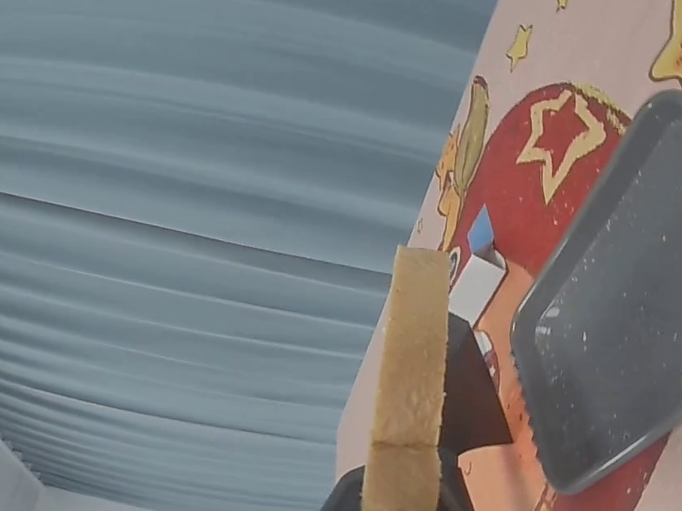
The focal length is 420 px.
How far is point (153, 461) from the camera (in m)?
2.19
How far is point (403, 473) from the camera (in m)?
0.07
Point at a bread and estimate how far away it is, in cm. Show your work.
Position in the image: (415, 350)
Opposite edges: (371, 421), (440, 428)
Span in the image = sqrt((440 - 371)**2 + (428 - 421)**2) = 69 px
Real span ~ 1.3 cm
Distance from the camera = focal length * real span / span in the image = 420 * 1.3 / 69 = 7.9 cm
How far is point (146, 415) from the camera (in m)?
1.82
